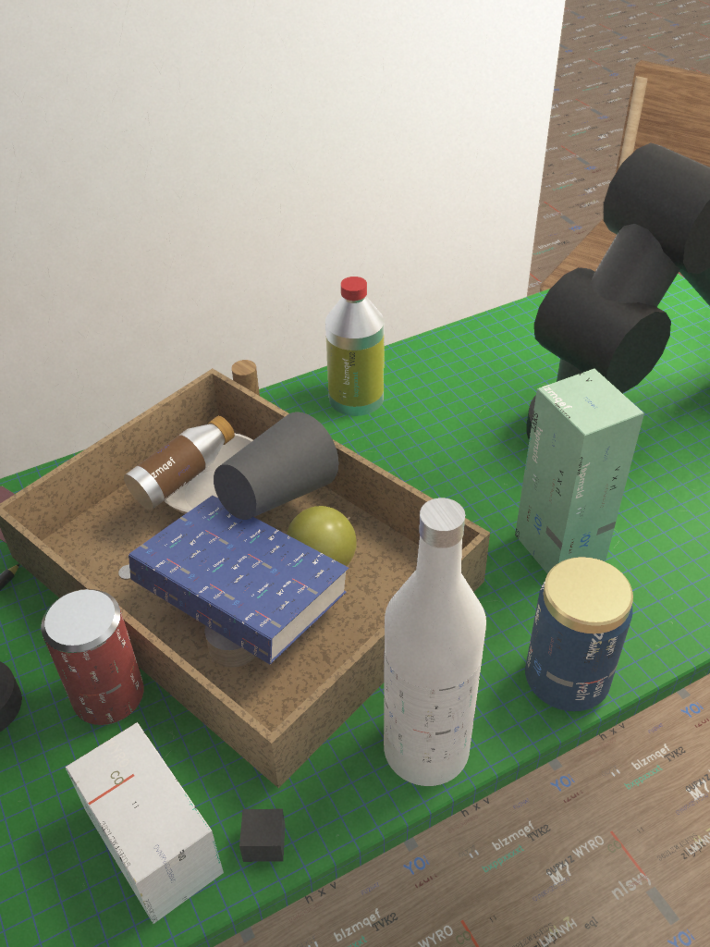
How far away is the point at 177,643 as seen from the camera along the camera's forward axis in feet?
3.000

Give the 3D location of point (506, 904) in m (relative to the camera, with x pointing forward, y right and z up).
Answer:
(1.642, 0.264, -0.754)

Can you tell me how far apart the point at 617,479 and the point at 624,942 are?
107.8 centimetres

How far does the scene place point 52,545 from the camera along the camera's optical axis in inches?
39.71

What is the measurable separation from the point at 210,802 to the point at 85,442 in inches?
31.71

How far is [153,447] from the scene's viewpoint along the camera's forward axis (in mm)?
1080

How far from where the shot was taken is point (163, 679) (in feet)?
2.841

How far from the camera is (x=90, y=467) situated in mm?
1018

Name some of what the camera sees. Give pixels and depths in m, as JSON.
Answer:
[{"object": "box", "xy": [146, 821], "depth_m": 0.708}, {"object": "cup", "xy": [277, 467], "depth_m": 0.929}]

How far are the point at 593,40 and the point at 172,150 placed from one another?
12.869 feet

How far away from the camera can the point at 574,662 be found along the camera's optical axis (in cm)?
79.9

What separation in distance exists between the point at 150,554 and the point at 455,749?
0.338 metres

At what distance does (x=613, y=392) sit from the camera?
0.861m

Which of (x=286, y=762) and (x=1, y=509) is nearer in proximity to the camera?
(x=286, y=762)

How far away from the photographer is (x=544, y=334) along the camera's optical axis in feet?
3.346

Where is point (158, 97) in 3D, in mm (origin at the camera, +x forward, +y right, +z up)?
(1191, -249, 477)

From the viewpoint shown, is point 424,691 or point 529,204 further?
point 529,204

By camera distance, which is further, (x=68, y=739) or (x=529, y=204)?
(x=529, y=204)
